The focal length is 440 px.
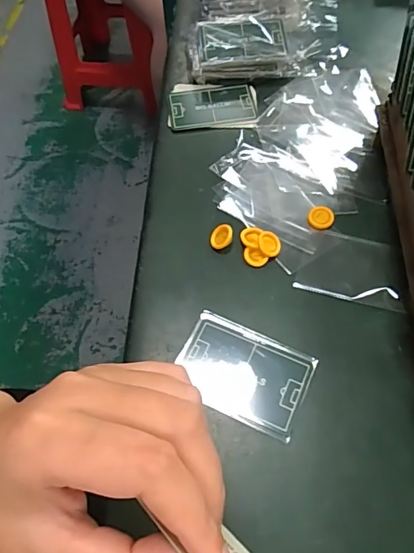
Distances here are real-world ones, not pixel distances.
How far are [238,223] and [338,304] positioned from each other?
10.3cm

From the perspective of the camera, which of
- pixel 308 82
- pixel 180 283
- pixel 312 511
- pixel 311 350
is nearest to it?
pixel 312 511

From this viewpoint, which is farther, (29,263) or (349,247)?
(29,263)

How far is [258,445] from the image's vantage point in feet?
0.920

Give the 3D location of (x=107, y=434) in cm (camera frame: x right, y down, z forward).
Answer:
(-3.4, 5.3, 14.9)

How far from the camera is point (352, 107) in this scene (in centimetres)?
43.5

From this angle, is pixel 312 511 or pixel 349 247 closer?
pixel 312 511

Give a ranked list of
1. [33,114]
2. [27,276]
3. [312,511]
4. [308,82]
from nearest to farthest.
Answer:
[312,511], [308,82], [27,276], [33,114]

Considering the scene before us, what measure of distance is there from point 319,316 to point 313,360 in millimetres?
36

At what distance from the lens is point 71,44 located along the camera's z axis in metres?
1.419

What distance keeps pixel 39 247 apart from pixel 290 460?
3.785 ft

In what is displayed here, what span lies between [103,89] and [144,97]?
149mm

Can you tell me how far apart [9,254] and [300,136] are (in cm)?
108.4

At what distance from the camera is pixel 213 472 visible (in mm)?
162

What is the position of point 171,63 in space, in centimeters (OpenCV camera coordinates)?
(-3.8, -23.1, 48.0)

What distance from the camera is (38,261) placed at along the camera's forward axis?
1253mm

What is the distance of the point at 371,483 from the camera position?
26.9 cm

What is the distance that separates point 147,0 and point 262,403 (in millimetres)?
1092

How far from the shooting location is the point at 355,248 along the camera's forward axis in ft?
1.155

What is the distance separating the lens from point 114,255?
1.282 metres

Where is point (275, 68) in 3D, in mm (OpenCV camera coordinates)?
(69, -207, 441)

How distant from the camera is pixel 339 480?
0.271 metres

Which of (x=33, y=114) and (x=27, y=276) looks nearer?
(x=27, y=276)
